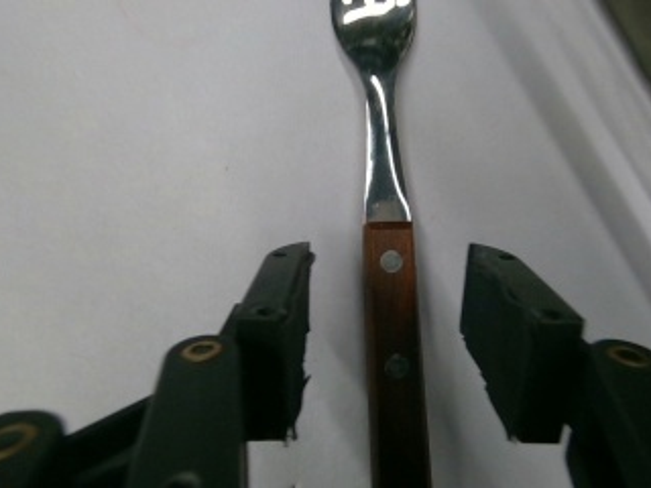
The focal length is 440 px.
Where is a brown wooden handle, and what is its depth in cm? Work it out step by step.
Location: (395, 381)
Edges: (368, 356), (419, 353)
Apparent span = sqrt((419 - 368)^2 + (356 - 353)^2) = 51 px
Physical span: about 1.3 cm
Distance from the camera = focal length * physical span / apparent span = 440 * 1.3 / 51 = 11.2 cm
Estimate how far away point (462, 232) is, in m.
0.12
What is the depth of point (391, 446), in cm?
11.0
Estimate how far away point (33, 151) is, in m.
0.12
